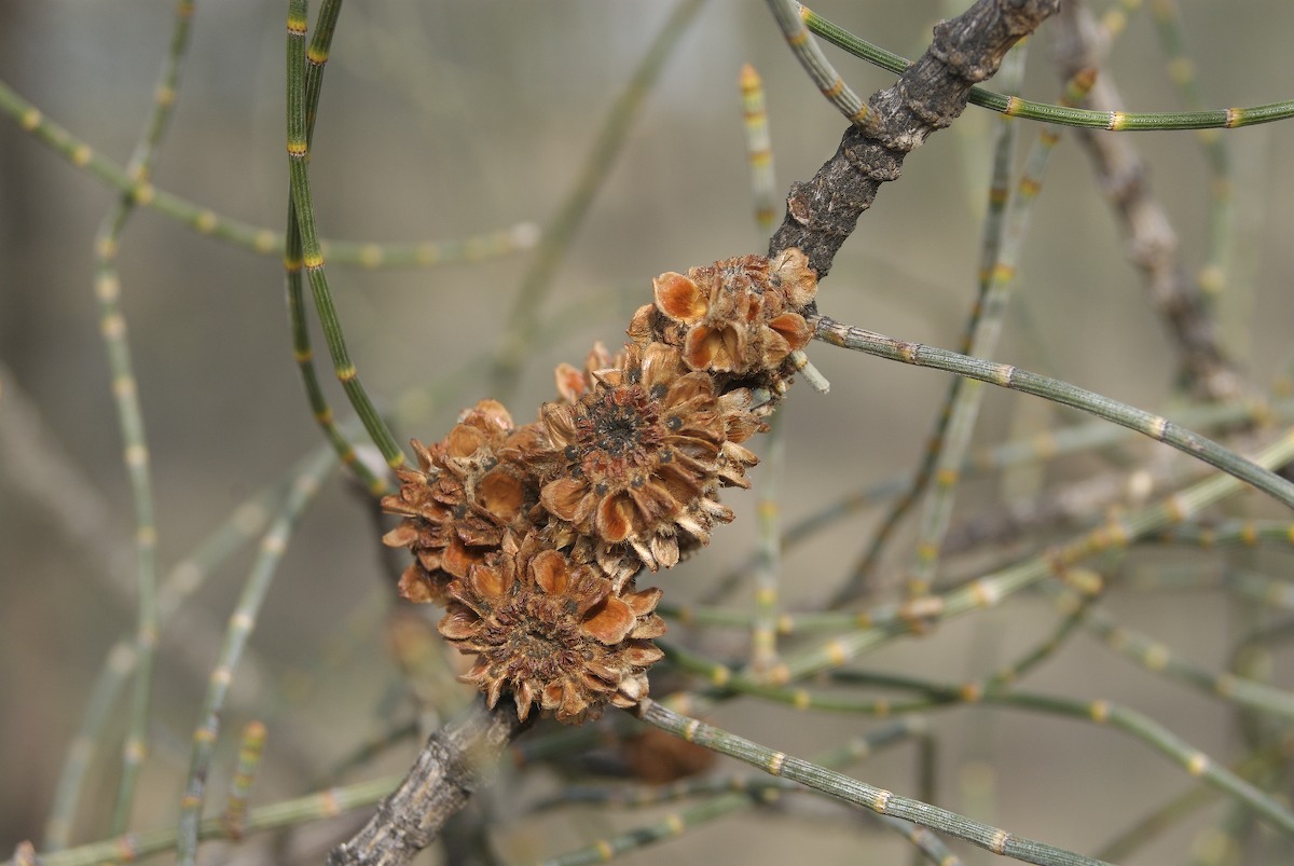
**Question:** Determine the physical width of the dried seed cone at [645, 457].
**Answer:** about 0.013 meters

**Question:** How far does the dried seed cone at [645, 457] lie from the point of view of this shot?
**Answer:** about 0.076 meters

